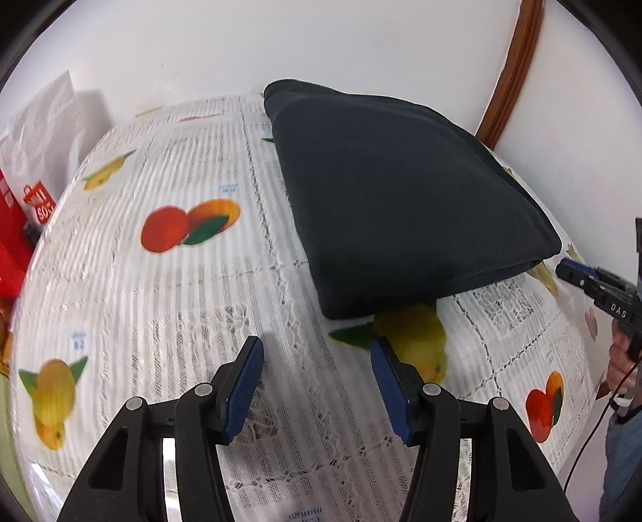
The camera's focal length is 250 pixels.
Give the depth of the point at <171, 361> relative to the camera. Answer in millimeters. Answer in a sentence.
The depth is 118 millimeters.

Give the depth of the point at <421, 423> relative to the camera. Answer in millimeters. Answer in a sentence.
The depth is 63 millimeters.

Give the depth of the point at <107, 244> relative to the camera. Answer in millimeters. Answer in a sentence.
The depth is 153 millimeters.

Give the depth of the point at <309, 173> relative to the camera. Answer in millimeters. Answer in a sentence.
The depth is 160 millimeters.

